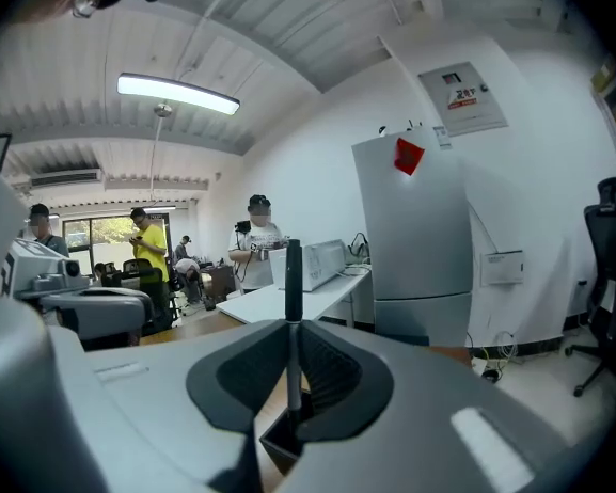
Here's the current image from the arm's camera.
Estimate how far from the lens the spot at (280, 115) is. Round it.
1.8 m.

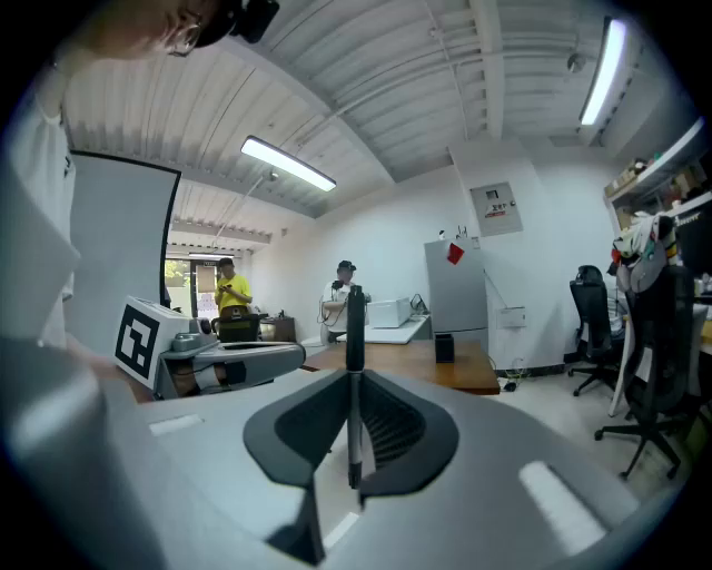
Estimate how far from the lens the spot at (411, 229) is. Round it.
2.2 m.

